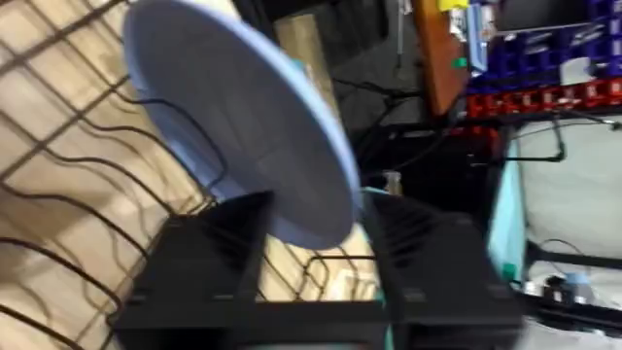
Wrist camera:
- How much distance separates the camera from the point at <325, 65>?
- About 1.77 m.
- distance camera the point at <355, 50>
- About 2.24 m.
- From the camera, how far is the point at <455, 75>?
- About 1.78 m.
